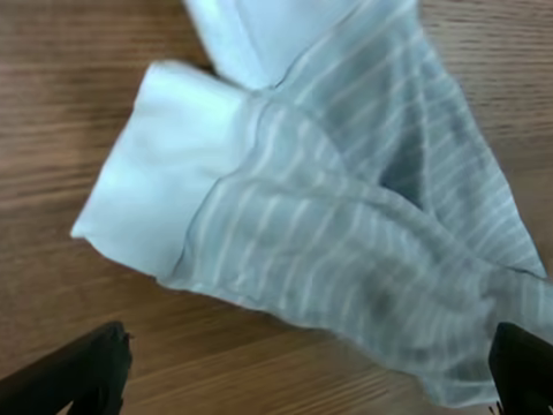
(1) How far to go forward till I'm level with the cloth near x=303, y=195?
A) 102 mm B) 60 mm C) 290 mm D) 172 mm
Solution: B)
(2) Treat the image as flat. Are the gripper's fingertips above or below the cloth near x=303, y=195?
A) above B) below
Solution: B)
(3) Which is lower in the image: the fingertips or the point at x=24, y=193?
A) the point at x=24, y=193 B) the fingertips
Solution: B)
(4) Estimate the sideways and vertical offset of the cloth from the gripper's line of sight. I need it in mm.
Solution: left 3 mm, up 14 mm
